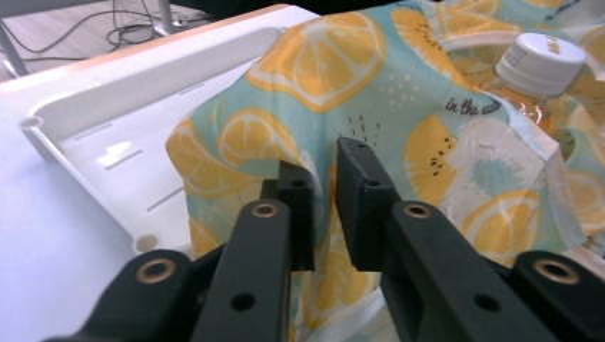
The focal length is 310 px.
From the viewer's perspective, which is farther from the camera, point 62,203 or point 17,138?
point 17,138

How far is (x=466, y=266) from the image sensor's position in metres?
0.058

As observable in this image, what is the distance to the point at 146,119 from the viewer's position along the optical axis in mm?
324

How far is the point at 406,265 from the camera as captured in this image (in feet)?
0.219

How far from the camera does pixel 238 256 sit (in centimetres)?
6.1

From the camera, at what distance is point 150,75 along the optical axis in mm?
330

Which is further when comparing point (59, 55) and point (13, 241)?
point (59, 55)

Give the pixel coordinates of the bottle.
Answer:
(531, 69)

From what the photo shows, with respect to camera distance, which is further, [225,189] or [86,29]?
[86,29]

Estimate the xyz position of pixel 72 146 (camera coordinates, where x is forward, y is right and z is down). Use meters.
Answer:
(0.285, -0.214, -0.023)

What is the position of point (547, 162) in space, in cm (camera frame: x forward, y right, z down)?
(13.7, 10.9, -0.4)

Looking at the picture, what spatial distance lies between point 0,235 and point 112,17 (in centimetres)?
226.1

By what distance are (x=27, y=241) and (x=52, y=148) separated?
0.069 m

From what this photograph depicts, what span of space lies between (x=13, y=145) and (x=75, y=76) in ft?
0.415

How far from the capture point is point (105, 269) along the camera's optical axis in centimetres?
21.2

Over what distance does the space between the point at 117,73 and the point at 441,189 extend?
40.3cm

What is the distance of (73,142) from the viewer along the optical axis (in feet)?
0.949

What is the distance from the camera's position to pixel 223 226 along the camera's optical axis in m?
0.137

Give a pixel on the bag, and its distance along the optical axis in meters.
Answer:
(371, 115), 0.138 meters
